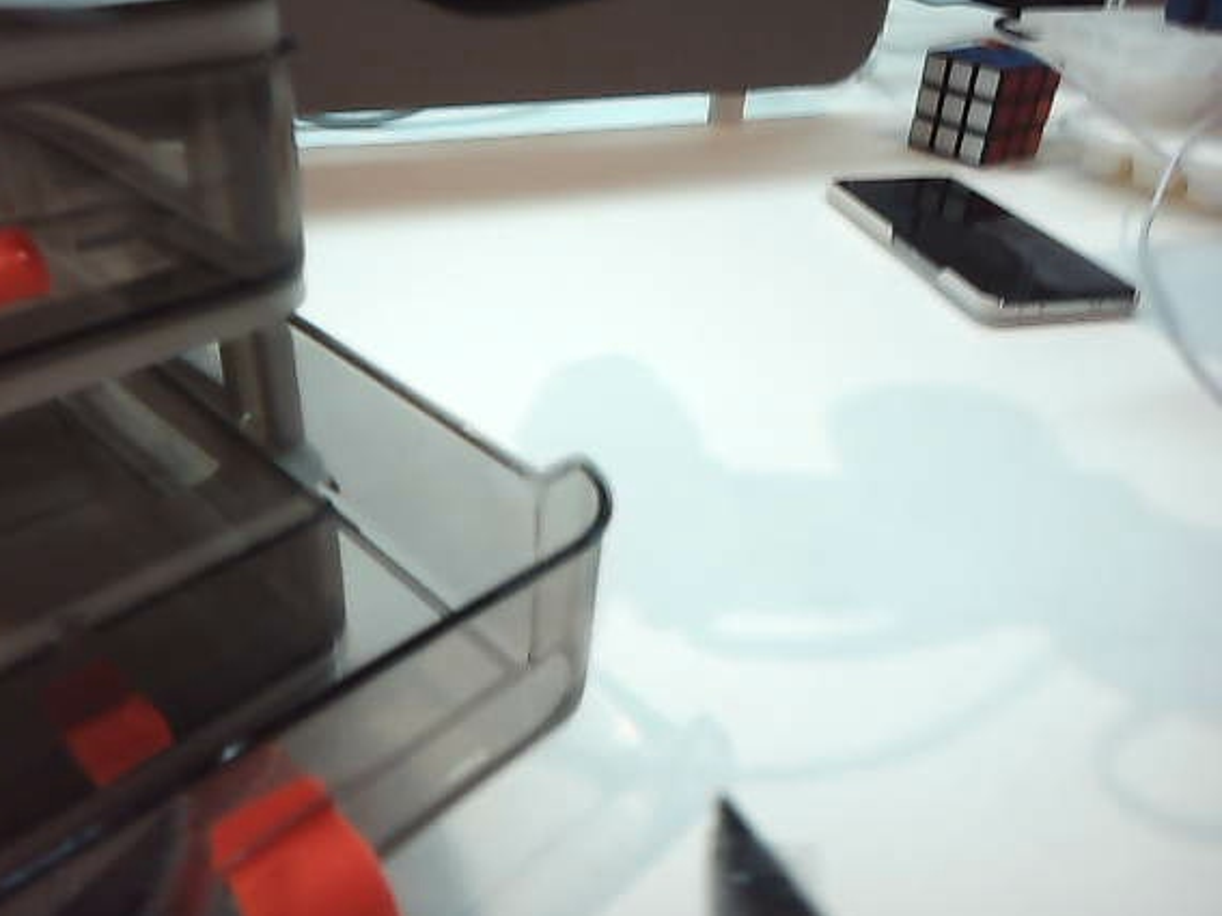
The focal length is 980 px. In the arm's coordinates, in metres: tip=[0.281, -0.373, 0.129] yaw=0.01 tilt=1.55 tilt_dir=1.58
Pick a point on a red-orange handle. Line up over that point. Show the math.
Red-orange handle: pixel (296, 889)
Where the gripper would land: below the picture
Error right in the picture ≈ -0.020 m
Error up in the picture ≈ 0.012 m
Picture right, in the arm's axes = (cos(yaw), sin(yaw)) = (cos(0.01), sin(0.01)) = (1.000, 0.010)
Picture up, in the arm's axes = (-sin(yaw), cos(yaw)) = (-0.010, 1.000)
Move = error right × picture right + error up × picture up = -0.020 × (1.000, 0.010) + 0.012 × (-0.010, 1.000) = (-0.020, 0.012) m
New position = tip + move = (0.281, -0.373) + (-0.020, 0.012) = (0.261, -0.361) m
Length of the move = √((-0.020)² + 0.012²) = 0.023 m
Lined up to begin with (within 0.02 m)? 0.023 ≥ 0.02, so no
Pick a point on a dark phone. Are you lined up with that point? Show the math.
Dark phone: pixel (988, 244)
Where the gripper would land: below the picture
Error right in the picture ≈ 0.212 m
Error up in the picture ≈ 0.385 m
Picture right, in the arm's axes = (cos(yaw), sin(yaw)) = (cos(0.01), sin(0.01)) = (1.000, 0.010)
Picture up, in the arm's axes = (-sin(yaw), cos(yaw)) = (-0.010, 1.000)
Move = error right × picture right + error up × picture up = 0.212 × (1.000, 0.010) + 0.385 × (-0.010, 1.000) = (0.208, 0.387) m
New position = tip + move = (0.281, -0.373) + (0.208, 0.387) = (0.489, 0.014) m
Length of the move = √(0.208² + 0.387²) = 0.439 m
Lined up (within 0.02 m)? 0.439 ≥ 0.02, so no
